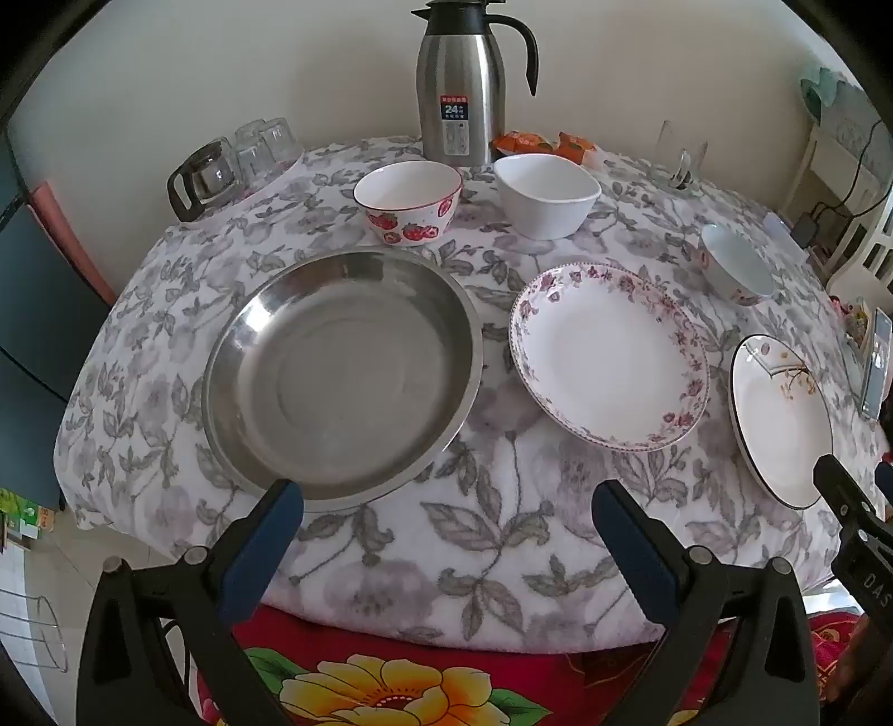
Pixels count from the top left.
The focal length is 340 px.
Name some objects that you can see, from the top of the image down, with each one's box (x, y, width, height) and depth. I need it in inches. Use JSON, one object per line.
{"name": "clear glass cup", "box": [258, 117, 46, 50], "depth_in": 16.8}
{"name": "clear glass cup", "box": [235, 119, 31, 26], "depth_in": 16.7}
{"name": "clear glass cup", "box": [649, 121, 59, 70], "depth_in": 13.7}
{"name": "orange snack packet", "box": [493, 131, 61, 23], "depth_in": 15.7}
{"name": "orange snack packet", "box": [554, 132, 43, 32], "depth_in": 15.3}
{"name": "clear glass cup", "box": [236, 137, 41, 48], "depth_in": 15.9}
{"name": "strawberry print bowl", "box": [353, 160, 109, 87], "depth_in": 14.8}
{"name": "round metal tray", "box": [203, 249, 279, 263], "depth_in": 10.8}
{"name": "white floral plate", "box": [509, 262, 200, 190], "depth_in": 10.6}

